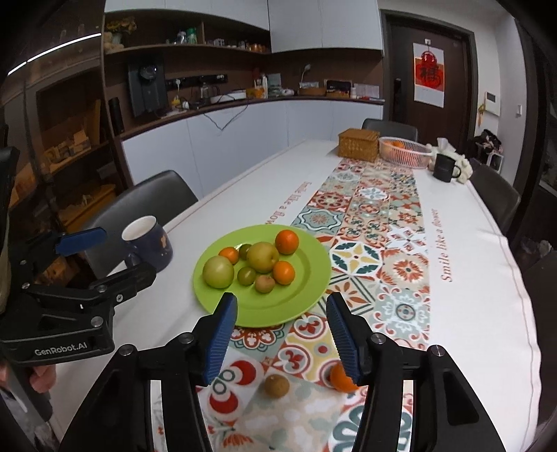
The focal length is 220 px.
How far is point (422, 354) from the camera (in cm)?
6.9
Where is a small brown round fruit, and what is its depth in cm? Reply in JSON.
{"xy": [277, 385], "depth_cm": 18.5}
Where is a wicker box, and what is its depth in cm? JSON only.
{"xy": [357, 143], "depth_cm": 75.6}
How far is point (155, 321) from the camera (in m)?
0.275
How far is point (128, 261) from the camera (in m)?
0.297
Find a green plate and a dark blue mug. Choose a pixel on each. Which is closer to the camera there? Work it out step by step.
Green plate: pixel (277, 306), depth ≈ 28.0 cm
Dark blue mug: pixel (148, 242), depth ≈ 32.1 cm
Depths: 28.0 < 32.1
Closer to the camera: green plate
